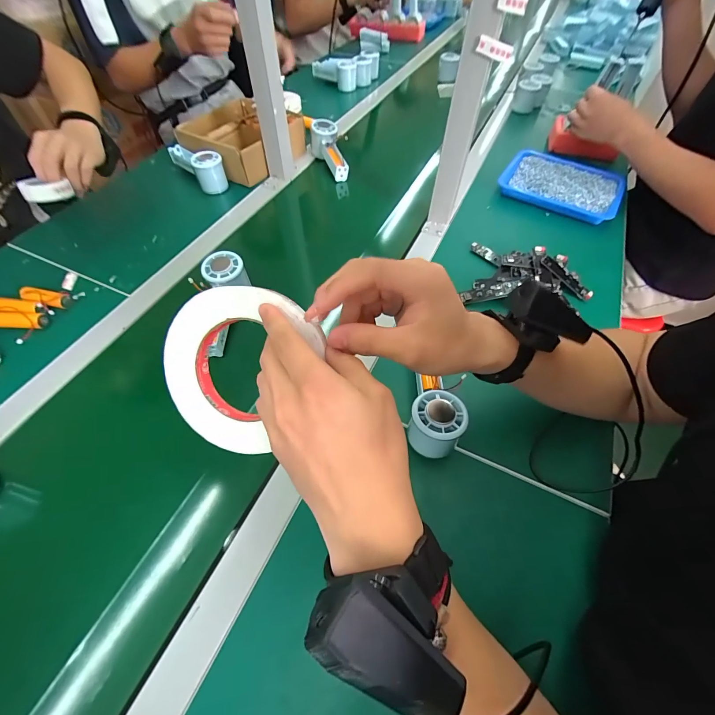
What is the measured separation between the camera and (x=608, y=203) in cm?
62.4

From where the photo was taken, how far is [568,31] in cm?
120.4

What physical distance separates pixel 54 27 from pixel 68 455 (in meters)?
1.174

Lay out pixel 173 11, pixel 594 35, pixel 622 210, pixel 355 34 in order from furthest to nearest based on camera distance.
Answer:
pixel 355 34, pixel 594 35, pixel 173 11, pixel 622 210

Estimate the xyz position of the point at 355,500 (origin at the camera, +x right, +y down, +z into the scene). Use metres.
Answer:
(-0.001, 0.078, 0.182)

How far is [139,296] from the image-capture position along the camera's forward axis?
51.1 cm

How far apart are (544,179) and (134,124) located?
1.272m

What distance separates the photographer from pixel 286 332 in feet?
0.700

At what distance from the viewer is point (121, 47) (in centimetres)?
74.0

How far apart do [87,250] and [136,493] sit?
791 millimetres

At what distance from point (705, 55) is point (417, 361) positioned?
0.998 meters

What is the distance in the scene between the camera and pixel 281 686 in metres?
0.272

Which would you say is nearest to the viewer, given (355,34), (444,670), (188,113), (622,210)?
(444,670)

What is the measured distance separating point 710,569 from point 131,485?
1.249 m

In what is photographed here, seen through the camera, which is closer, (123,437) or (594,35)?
(123,437)

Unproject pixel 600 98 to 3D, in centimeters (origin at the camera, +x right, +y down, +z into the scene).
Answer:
(47.5, -50.7, 64.9)

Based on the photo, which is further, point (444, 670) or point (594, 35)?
point (594, 35)

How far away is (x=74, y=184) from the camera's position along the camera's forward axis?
0.502 metres

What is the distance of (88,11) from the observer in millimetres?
698

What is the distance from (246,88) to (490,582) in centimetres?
141.6

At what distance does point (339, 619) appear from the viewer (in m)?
0.136

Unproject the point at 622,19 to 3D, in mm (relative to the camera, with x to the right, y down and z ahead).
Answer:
(885, -1130, 1108)

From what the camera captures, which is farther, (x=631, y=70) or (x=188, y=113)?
(x=188, y=113)
